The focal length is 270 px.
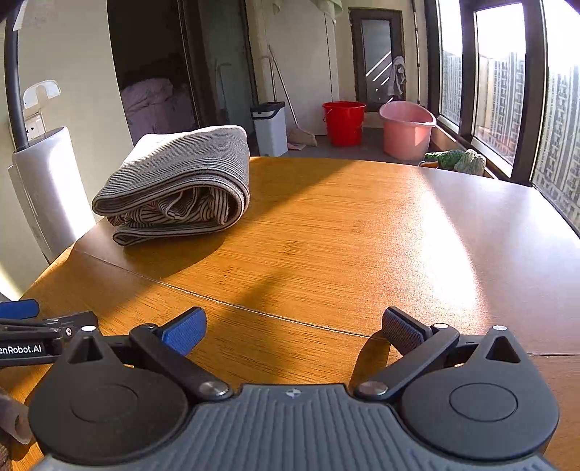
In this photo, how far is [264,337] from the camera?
15.3 cm

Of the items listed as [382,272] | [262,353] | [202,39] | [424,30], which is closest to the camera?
[262,353]

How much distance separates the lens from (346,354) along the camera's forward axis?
0.138 meters

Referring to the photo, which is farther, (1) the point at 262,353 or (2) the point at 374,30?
(2) the point at 374,30

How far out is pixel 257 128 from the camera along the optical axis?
5.768 feet

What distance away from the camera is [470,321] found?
0.466 ft

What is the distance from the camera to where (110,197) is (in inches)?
8.70

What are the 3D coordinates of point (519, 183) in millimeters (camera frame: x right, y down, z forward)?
(986, -271, 858)

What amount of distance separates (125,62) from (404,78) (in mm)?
2104

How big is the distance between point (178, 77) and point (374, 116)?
167.1 centimetres

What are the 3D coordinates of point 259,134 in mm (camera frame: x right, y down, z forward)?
(-255, -782, 1787)

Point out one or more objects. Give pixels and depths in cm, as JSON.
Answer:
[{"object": "white bin", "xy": [270, 127], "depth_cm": 171.3}, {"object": "pink basin", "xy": [406, 129], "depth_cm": 154.2}, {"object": "red bucket", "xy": [344, 121], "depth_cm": 183.9}]

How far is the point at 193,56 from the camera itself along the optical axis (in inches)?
45.17

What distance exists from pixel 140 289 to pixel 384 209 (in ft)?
0.769

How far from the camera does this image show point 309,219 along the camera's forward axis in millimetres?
250

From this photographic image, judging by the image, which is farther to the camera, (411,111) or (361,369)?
(411,111)

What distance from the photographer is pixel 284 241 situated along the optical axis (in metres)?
0.227

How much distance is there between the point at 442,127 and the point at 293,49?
1.305m
